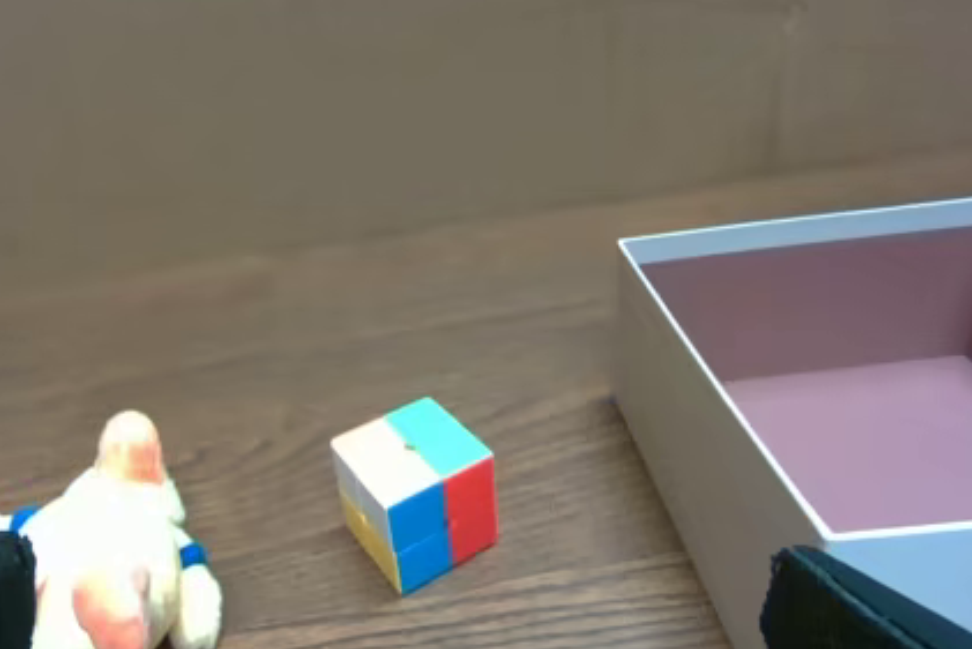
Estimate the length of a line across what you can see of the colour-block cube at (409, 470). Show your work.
Physical span ≈ 6.6 cm
Edge pixels: (383, 417), (456, 564)
Span in pixels = sqrt((456 - 383)^2 + (564 - 417)^2) = 164 px
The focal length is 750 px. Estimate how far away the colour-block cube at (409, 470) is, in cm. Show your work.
Distance from the camera = focal length * physical span / span in pixels = 750 * 6.6 / 164 = 30.2 cm
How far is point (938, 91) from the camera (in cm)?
61.8
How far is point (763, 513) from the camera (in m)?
0.222
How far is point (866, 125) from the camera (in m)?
0.626
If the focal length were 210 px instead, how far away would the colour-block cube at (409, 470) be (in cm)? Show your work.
Distance from the camera = focal length * physical span / span in pixels = 210 * 6.6 / 164 = 8.5 cm
